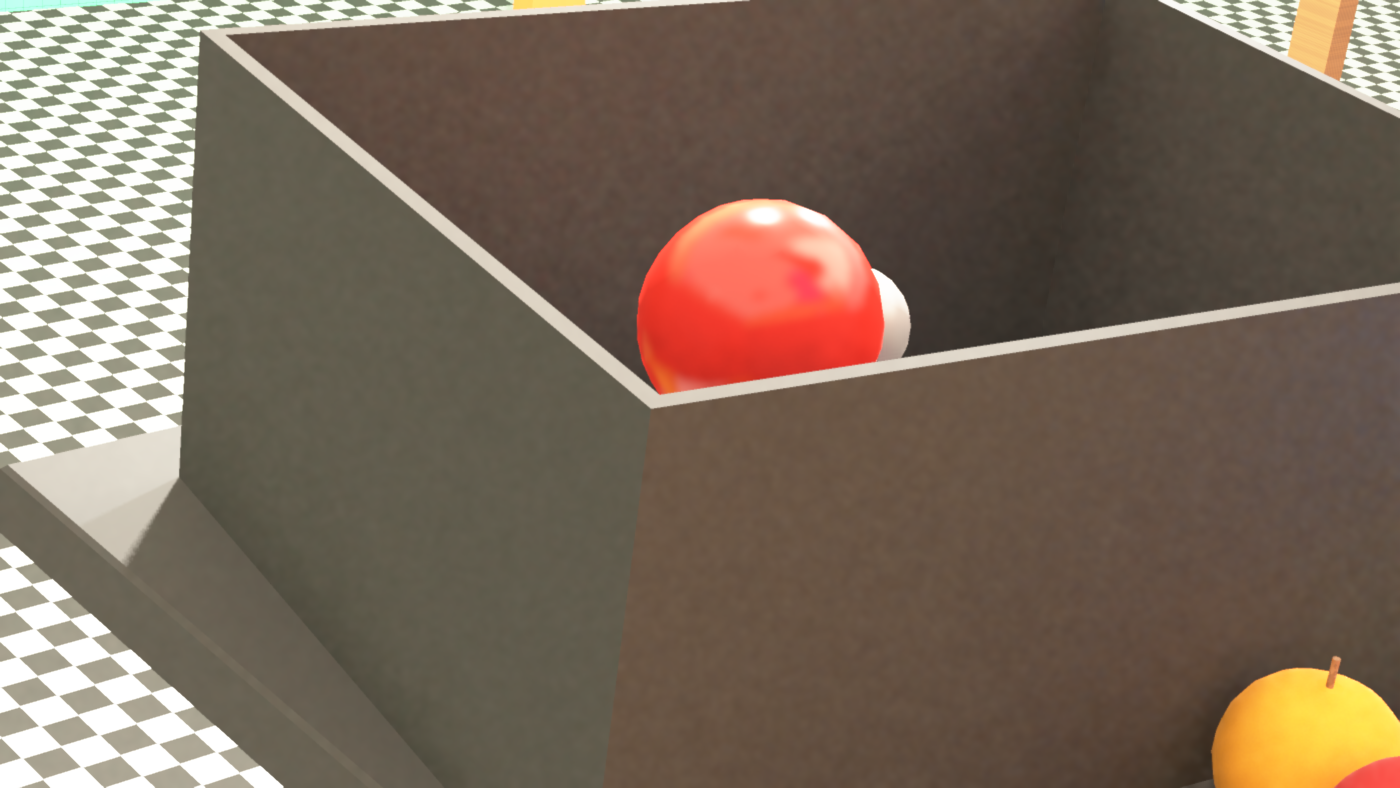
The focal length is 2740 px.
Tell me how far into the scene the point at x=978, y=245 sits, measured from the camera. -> About 1148 mm
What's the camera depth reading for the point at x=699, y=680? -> About 751 mm
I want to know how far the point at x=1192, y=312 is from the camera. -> About 1106 mm
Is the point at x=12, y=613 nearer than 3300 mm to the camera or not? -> Yep
